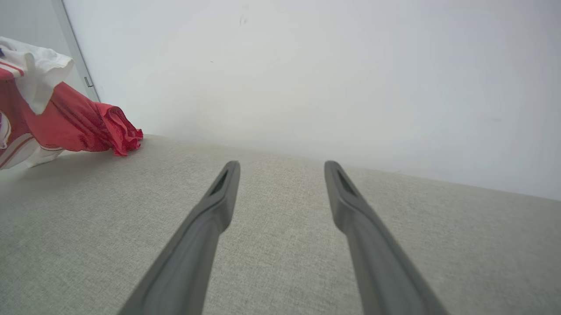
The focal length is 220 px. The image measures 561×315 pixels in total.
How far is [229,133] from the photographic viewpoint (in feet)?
2.140

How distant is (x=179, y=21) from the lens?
0.557 meters

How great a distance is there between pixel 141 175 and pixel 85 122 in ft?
0.507

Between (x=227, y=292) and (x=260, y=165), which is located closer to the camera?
(x=227, y=292)

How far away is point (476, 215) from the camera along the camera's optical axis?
0.863ft

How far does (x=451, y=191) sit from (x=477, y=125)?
21.7cm

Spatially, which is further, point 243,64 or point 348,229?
point 243,64

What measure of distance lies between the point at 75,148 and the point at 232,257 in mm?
383

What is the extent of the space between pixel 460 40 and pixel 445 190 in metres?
0.290

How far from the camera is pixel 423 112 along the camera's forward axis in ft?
1.483

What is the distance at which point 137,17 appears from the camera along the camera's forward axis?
0.595 meters

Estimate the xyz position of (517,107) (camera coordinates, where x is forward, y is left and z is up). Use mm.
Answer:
(391, -462, 93)

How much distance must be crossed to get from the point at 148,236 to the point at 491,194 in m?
0.476

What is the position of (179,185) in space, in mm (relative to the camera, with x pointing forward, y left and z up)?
(316, 148, -45)

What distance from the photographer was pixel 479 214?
26.5 cm

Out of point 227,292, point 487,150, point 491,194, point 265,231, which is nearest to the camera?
point 227,292

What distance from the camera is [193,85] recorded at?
0.626 metres

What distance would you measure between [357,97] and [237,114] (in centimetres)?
32.6

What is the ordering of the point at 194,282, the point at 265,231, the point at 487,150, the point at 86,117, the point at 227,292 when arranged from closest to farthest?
the point at 194,282, the point at 227,292, the point at 265,231, the point at 86,117, the point at 487,150

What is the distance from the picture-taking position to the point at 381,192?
30.5 centimetres

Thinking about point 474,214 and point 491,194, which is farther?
point 491,194

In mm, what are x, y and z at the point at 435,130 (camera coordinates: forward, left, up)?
(457, -340, 55)

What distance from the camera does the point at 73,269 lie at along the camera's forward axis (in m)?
0.198
